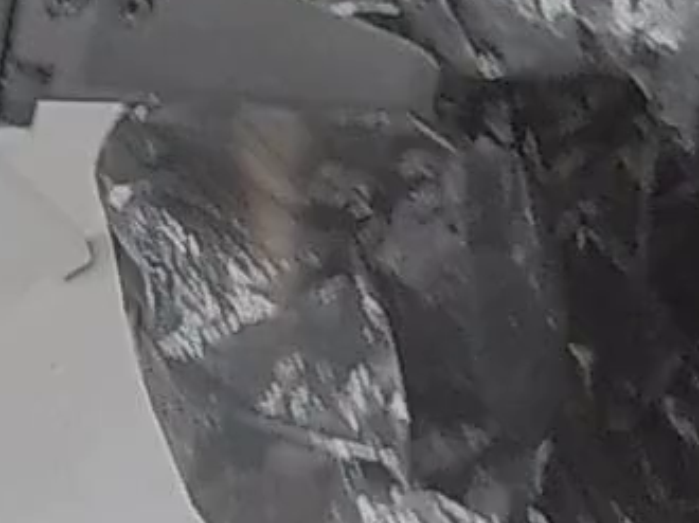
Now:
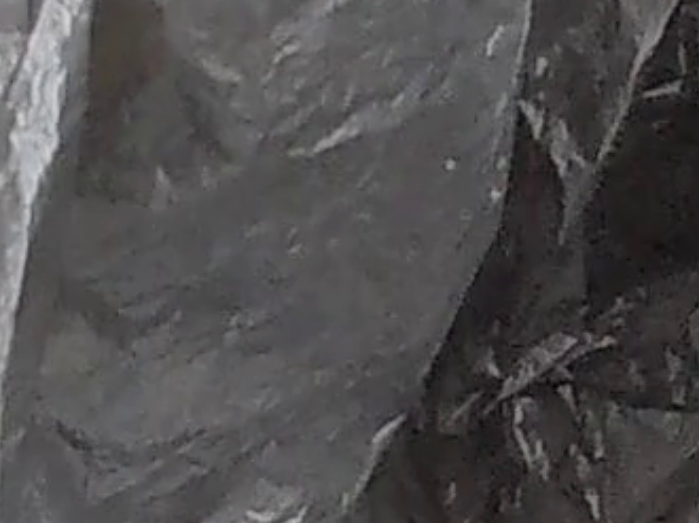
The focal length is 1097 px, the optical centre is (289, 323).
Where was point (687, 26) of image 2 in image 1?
[669, 163]
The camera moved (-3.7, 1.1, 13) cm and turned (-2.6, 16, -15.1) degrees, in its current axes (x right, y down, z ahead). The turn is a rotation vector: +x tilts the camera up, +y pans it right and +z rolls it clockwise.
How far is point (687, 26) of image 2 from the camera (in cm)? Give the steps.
Match in image 1: (669, 163)
Lens distortion: too large to triangulate
Estimated depth ≈ 17.8 cm
